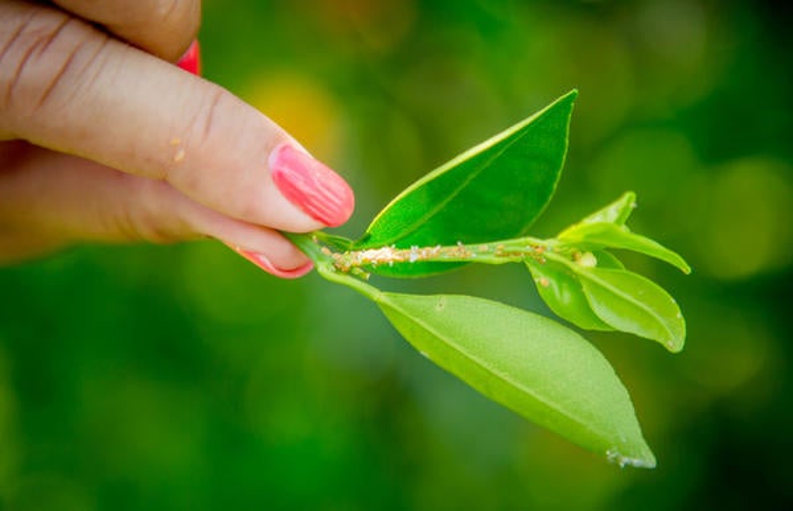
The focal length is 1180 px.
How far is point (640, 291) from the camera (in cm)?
14.5
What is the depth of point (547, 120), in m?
0.150
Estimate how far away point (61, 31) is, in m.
0.157
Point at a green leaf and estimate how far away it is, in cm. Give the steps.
Location: (525, 367)
Endpoints: (379, 293), (654, 460)
Size in the image = sqrt((654 - 379)**2 + (460 - 293)**2) = 322 px
True size ~ 3.9 cm
Distance = focal length * true size / size in the image = 1180 * 3.9 / 322 = 14.3 cm
